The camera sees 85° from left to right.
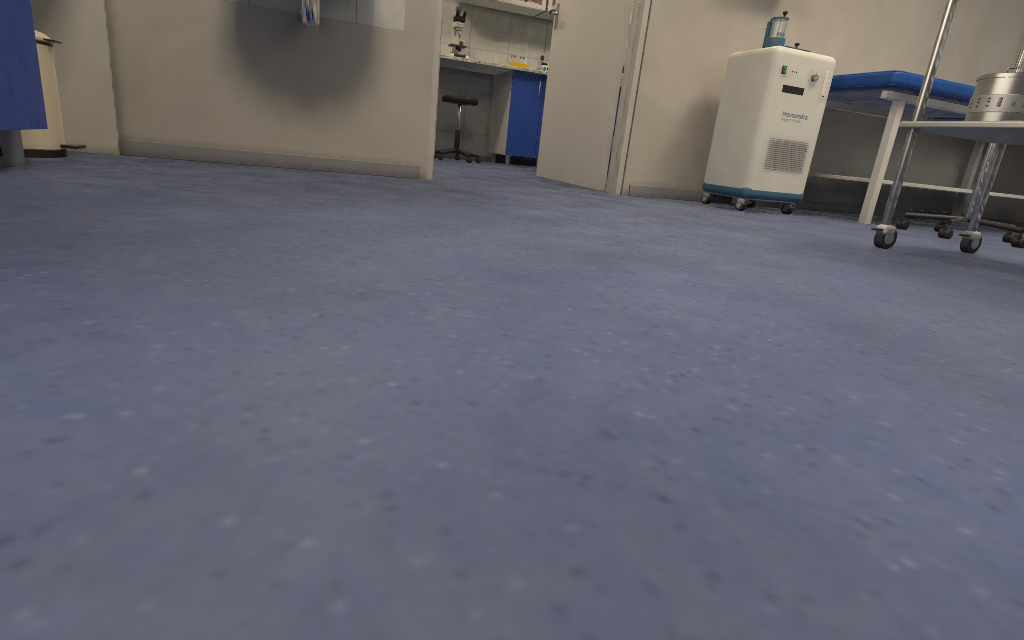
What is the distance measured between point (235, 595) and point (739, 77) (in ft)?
9.911

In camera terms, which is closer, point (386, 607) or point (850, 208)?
point (386, 607)

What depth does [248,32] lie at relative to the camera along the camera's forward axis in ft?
7.164

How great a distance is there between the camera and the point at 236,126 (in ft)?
7.444

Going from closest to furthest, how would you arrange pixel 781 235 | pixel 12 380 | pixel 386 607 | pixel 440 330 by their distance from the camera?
pixel 386 607 < pixel 12 380 < pixel 440 330 < pixel 781 235

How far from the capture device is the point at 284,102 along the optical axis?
7.546 feet

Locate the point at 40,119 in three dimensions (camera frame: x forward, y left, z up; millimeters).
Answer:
(1496, 1263, 537)

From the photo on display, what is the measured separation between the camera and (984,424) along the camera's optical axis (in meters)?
0.489

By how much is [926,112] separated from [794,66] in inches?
49.84

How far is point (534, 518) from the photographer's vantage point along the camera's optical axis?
0.301 meters

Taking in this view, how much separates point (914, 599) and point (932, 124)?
1792mm

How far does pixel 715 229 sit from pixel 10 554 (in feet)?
6.024

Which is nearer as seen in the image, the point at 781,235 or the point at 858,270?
the point at 858,270

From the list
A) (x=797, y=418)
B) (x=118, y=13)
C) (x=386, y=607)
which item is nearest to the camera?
(x=386, y=607)

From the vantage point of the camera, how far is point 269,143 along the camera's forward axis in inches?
91.66

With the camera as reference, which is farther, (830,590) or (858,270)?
(858,270)

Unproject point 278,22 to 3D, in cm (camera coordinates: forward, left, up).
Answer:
(220.7, 92.3, 117.6)

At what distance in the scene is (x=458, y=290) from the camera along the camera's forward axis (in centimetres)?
74.0

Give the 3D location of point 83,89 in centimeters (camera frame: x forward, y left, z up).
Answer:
(204.3, 156.8, 84.3)

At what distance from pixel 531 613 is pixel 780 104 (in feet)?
9.376

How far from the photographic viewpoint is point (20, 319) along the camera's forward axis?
491mm

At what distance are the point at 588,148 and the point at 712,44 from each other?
0.799 m

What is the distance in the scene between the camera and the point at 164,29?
82.38 inches
